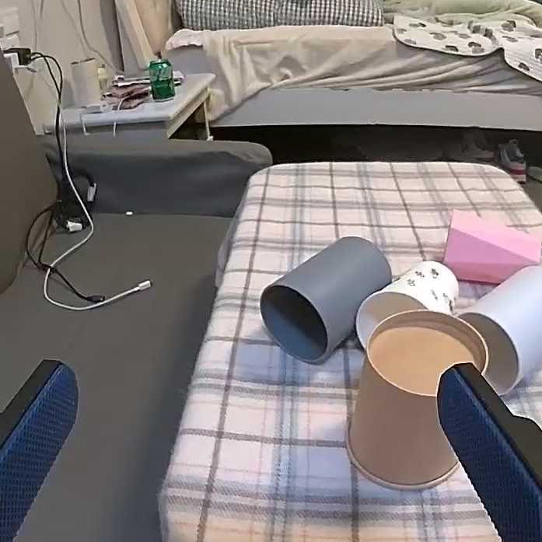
Which is safer from a crop that removes the bottom part of the photo, the pink cup at [491, 245] or the tan paper cup at [402, 407]?
Answer: the pink cup
Turning the camera which way, right or left, would fail to move the pink cup at [491, 245] toward the centre of the frame?
Answer: left
If the tan paper cup at [402, 407] and the pink cup at [491, 245] were lined up directly in front of the lens without changing how far each is from it, which would be at least partly hidden, the tan paper cup at [402, 407] or the pink cup at [491, 245]?
Answer: the pink cup
If this photo were rotated 180 degrees, which side of the pale blue cup at [519, 325] would the tan paper cup at [402, 407] be on: left or right?
Answer: right
Seen from the camera, is the motion right or left when the hand shifts sideways from where the white patterned cup at [417, 294] is to where the grey cup at [324, 298] is?
Answer: left
In 'from the camera, the pink cup at [491, 245] is on the ___ of the tan paper cup at [402, 407]', which option is correct, right or left?
Answer: right
